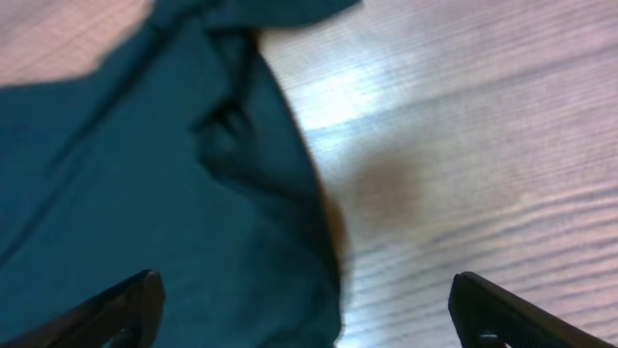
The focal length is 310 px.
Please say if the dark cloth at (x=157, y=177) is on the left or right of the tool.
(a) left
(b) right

(a) left

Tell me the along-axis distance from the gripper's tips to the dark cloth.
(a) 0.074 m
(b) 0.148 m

(b) 0.148 m

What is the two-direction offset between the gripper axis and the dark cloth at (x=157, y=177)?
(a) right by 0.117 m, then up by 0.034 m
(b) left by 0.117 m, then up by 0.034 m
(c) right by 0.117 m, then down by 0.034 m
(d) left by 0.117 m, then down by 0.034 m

(d) left by 0.117 m, then down by 0.034 m

